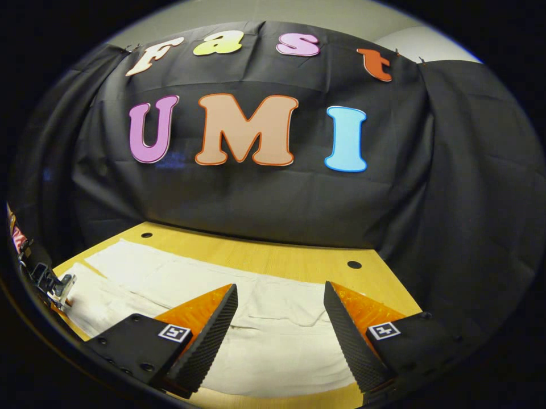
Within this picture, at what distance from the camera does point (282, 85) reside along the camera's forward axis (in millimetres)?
564

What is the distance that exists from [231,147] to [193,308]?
1.936 feet

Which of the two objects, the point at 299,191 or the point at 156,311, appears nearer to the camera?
the point at 156,311

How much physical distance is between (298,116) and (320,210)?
1.301 ft

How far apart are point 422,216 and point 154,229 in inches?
48.09

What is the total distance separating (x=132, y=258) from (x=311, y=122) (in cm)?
79.2

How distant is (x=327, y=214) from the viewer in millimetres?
641

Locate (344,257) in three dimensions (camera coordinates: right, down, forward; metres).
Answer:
(0.261, 0.218, 0.610)

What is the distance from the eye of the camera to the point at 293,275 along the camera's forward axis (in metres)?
0.490

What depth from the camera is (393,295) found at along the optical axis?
36.2 cm

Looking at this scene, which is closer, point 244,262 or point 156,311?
point 156,311

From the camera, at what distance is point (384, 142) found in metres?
0.599

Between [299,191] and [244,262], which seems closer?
[244,262]

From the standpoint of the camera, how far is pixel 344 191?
0.624 metres

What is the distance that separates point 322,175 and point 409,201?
432mm

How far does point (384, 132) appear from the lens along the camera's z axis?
1.951 feet

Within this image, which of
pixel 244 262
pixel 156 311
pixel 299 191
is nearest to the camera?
pixel 156 311

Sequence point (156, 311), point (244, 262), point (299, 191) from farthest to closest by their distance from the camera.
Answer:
point (299, 191), point (244, 262), point (156, 311)

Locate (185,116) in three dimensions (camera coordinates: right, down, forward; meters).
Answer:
(-0.332, -0.380, 0.559)

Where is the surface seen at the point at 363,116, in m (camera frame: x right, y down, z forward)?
(0.354, -0.405, 0.587)

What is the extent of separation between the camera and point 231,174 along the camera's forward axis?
62.2 centimetres

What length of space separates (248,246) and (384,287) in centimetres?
49.1

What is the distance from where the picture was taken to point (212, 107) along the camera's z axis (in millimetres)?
557
